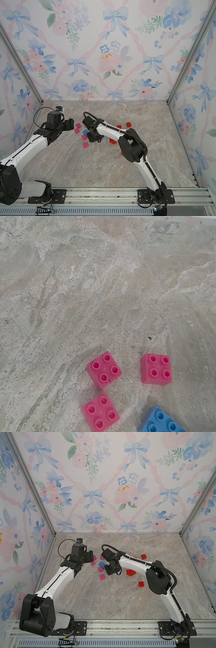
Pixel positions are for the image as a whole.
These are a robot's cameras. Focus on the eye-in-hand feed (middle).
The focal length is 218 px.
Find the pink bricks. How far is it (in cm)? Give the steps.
Pixel: (100, 413)
Opposite edges: (88, 422), (113, 405)
Size in pixels = √((113 − 88)² + (422 − 405)²) = 30 px
True size ≈ 3.2 cm
Depth = focal length × true size ÷ size in pixels = 218 × 3.2 ÷ 30 = 23.3 cm
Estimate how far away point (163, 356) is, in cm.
27.1
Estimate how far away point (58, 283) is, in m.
0.33
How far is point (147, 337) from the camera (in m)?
0.31
